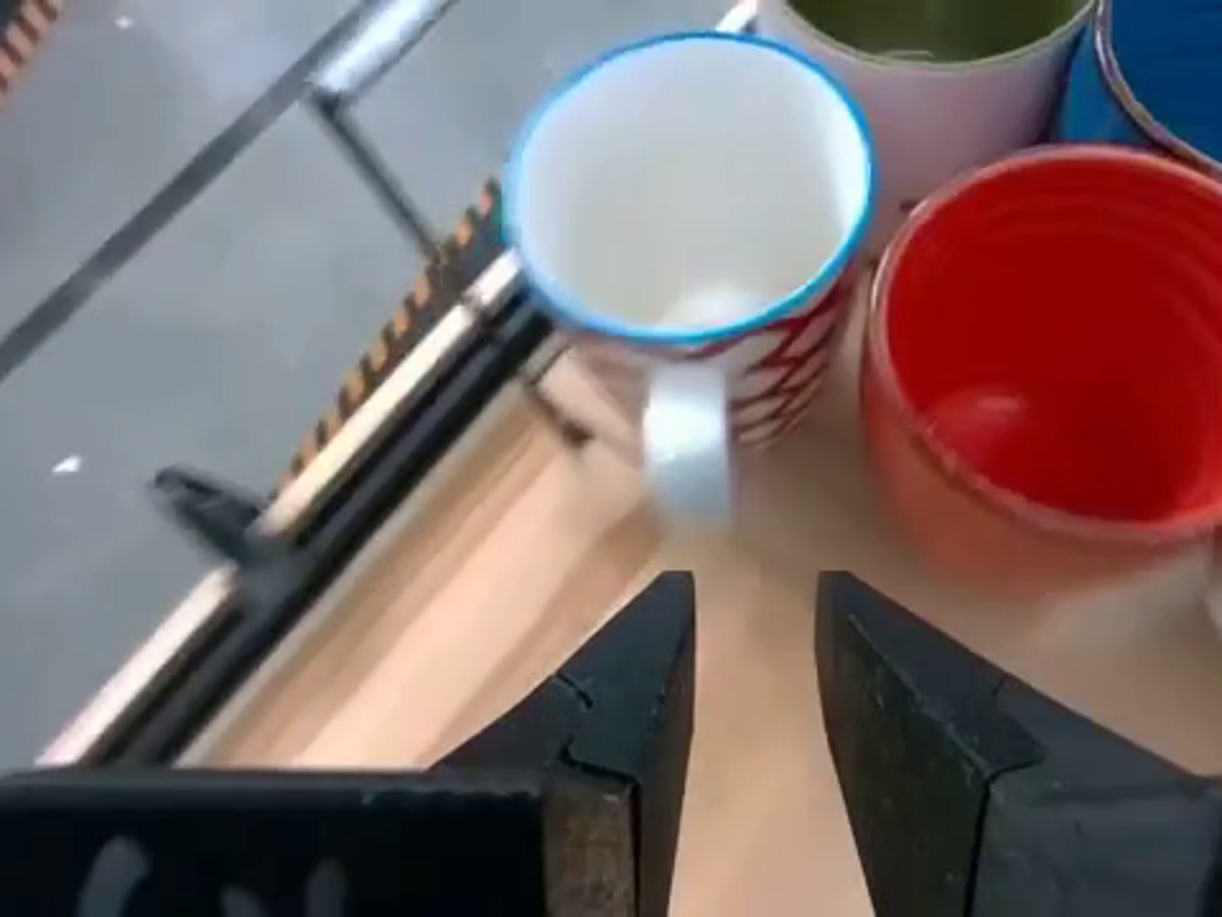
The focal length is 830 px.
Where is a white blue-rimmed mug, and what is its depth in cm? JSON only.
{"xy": [688, 177], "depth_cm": 21.4}
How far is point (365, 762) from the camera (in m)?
0.294
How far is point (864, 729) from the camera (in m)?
0.084
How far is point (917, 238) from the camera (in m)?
0.169
